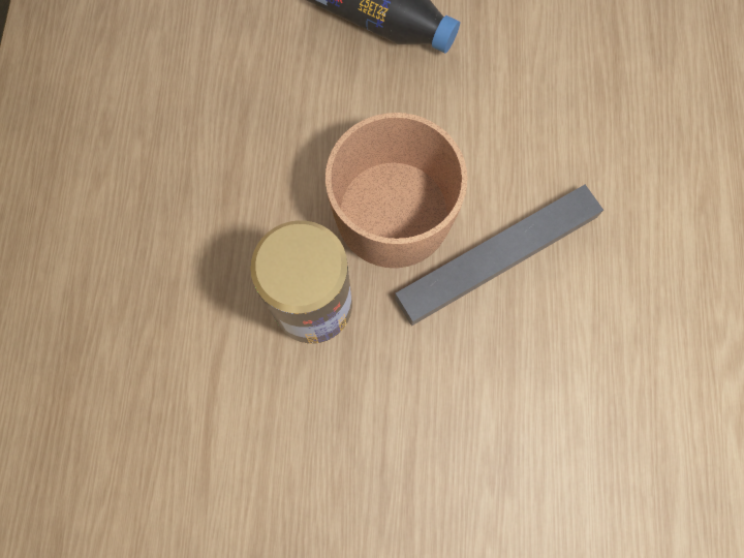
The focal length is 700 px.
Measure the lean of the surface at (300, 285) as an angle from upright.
90 degrees
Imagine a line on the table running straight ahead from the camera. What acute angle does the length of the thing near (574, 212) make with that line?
60 degrees
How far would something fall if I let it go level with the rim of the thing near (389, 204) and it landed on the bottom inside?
7.5 cm
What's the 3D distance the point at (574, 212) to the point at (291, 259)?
25.8 cm
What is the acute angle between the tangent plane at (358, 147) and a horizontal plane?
87 degrees
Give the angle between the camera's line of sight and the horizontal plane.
74 degrees
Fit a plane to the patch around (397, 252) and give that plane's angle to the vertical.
2 degrees
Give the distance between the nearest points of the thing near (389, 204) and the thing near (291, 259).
2.0 cm
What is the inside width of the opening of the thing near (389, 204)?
10.0 cm
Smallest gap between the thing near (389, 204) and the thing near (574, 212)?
1.5 cm
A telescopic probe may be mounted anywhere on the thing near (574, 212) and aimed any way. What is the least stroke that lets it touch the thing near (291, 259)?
3.6 cm
